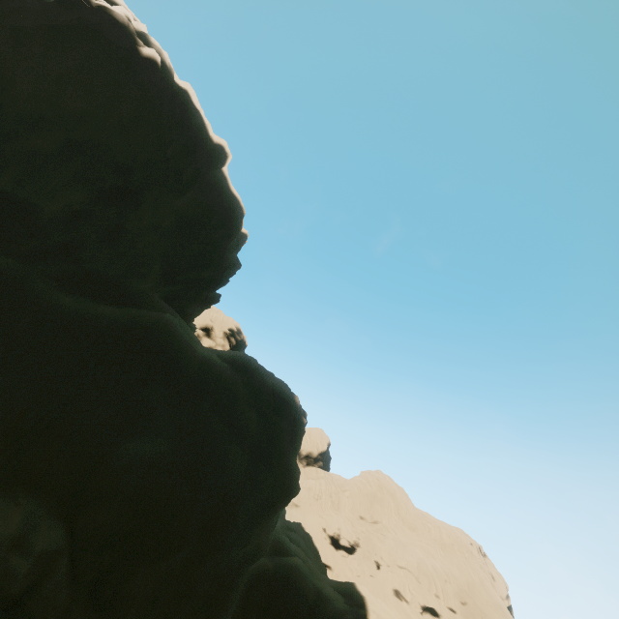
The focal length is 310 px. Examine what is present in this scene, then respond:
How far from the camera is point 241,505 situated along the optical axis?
774 inches

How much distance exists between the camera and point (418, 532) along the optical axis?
6347 centimetres

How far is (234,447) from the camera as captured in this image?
2095cm

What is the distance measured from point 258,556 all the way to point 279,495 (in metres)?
4.22

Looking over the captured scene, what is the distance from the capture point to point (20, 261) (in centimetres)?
2044

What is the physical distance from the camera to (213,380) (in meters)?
24.8

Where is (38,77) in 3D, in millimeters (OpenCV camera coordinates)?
(-16723, -14279, 19078)

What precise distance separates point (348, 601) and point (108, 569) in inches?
897

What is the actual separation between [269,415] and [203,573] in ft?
34.1

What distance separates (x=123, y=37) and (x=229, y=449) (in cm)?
2879

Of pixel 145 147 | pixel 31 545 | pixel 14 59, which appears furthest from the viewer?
pixel 145 147

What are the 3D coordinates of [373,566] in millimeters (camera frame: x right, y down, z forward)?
(11845, 47292, 57000)

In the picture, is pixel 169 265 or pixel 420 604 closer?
pixel 169 265

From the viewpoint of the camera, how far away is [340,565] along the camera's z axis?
57.9m

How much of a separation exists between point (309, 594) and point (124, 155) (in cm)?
3808

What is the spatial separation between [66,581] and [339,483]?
74.7 metres

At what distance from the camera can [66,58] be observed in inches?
750

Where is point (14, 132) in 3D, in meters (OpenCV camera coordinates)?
(-18.87, -11.27, 19.77)

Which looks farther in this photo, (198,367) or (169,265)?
(169,265)

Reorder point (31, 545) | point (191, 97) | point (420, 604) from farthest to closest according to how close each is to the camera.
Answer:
1. point (420, 604)
2. point (191, 97)
3. point (31, 545)

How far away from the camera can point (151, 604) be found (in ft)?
51.7

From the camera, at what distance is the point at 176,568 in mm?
17031

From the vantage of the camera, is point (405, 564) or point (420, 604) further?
point (405, 564)
